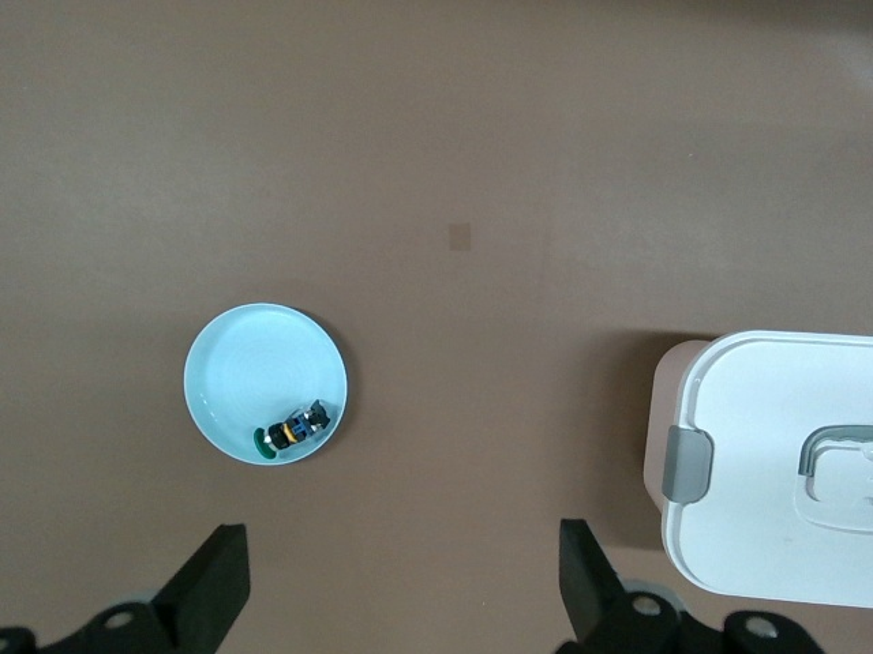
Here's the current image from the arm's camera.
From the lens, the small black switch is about 57.6 centimeters away.
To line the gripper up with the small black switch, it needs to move 15.2 centimeters left.
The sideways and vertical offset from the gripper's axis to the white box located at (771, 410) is 28.9 centimeters right and 2.8 centimeters down.
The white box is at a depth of 44.2 centimeters.
